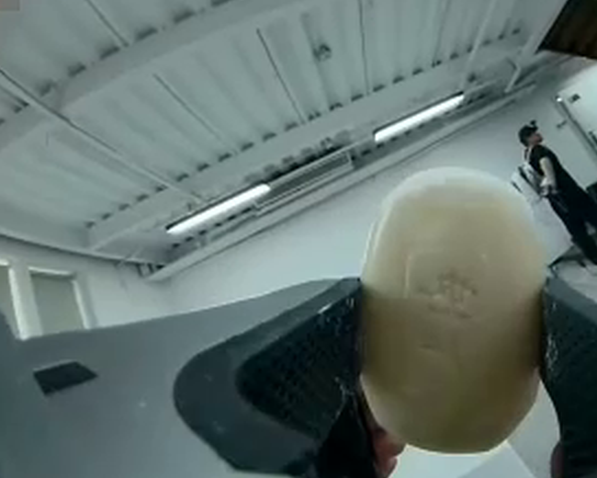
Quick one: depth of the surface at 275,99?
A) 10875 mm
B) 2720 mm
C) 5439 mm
B)
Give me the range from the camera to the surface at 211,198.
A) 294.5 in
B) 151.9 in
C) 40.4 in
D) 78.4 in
B)
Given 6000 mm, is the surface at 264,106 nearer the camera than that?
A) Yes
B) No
A)
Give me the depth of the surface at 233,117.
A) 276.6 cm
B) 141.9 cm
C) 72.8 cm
A)
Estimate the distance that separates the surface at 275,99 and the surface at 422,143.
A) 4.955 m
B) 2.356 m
B)
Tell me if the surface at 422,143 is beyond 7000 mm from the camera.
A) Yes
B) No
B)
